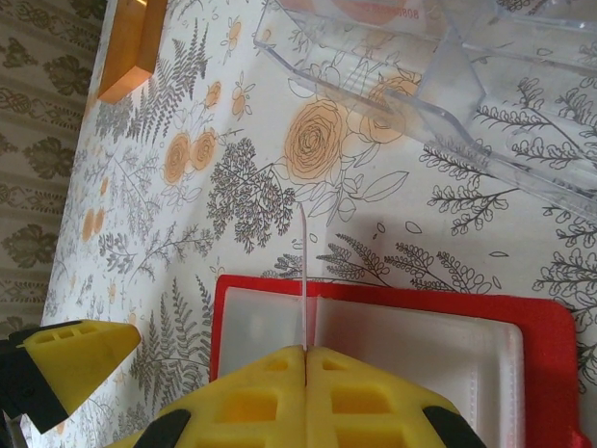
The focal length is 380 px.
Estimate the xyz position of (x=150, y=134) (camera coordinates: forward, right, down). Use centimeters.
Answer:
(33.3, -13.1, -7.9)

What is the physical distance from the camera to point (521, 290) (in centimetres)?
10.1

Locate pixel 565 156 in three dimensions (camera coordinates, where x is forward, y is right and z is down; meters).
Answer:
(0.099, 0.071, -0.018)

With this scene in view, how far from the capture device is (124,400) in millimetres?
275

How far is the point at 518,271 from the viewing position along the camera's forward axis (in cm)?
10.3

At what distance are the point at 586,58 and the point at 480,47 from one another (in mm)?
32

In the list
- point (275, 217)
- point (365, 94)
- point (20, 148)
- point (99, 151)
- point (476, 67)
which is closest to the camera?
point (476, 67)

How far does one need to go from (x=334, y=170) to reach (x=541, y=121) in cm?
7.8

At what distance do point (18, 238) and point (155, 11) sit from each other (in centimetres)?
42.0

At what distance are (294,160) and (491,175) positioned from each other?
0.093m

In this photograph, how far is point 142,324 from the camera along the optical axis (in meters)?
0.275

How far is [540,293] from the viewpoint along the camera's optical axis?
3.86 inches

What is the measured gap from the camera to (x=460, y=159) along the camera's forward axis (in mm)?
121

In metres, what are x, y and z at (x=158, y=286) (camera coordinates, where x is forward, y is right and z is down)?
(0.267, -0.099, 0.044)

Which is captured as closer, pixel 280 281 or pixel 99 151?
pixel 280 281

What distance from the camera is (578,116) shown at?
9.9 cm

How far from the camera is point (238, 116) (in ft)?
0.749

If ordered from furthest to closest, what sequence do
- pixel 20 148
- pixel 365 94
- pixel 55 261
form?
pixel 20 148, pixel 55 261, pixel 365 94

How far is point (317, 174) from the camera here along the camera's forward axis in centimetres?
16.8

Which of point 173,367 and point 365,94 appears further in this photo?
point 173,367

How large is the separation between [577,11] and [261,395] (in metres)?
0.129

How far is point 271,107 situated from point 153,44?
22.5 cm
